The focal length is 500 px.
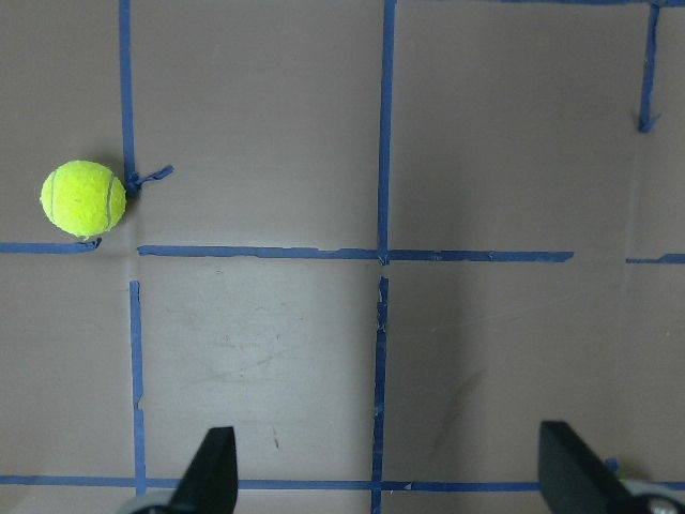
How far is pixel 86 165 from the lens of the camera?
0.421 m

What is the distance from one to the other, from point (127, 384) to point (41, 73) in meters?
0.306

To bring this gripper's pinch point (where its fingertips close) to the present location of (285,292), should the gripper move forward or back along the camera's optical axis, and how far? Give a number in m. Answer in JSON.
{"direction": "forward", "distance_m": 0.324}

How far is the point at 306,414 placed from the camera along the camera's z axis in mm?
501

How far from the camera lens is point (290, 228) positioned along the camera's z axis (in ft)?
1.562

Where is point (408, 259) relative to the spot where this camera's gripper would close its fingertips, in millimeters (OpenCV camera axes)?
(48, -55, 321)

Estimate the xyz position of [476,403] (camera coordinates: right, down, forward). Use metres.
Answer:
(0.131, 0.149, 0.502)

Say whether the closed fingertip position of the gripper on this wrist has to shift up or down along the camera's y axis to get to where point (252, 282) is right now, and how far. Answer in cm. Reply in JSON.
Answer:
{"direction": "up", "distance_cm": 3.3}

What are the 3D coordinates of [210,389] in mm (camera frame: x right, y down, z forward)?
(-137, 133, 496)

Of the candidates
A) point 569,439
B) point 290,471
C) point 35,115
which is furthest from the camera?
point 290,471

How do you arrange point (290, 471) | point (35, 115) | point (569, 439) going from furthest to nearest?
point (290, 471) → point (35, 115) → point (569, 439)

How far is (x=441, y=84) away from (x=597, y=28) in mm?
153

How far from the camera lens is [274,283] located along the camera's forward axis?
0.483m

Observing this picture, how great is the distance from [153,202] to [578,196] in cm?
40.7

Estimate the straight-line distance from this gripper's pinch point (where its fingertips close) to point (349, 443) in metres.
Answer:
0.370

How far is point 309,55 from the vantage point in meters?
0.455

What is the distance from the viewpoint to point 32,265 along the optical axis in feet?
1.565

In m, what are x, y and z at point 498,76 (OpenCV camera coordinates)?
(0.140, -0.167, 0.460)

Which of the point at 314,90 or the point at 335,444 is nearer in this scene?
the point at 314,90

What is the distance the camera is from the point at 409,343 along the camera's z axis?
493mm

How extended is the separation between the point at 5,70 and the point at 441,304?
18.25 inches

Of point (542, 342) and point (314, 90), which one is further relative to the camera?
point (542, 342)

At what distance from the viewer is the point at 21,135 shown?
461 millimetres

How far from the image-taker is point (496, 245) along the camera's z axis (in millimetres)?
481

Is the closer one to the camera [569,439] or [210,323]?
[569,439]

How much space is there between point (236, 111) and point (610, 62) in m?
0.352

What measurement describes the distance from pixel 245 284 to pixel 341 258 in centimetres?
9.7
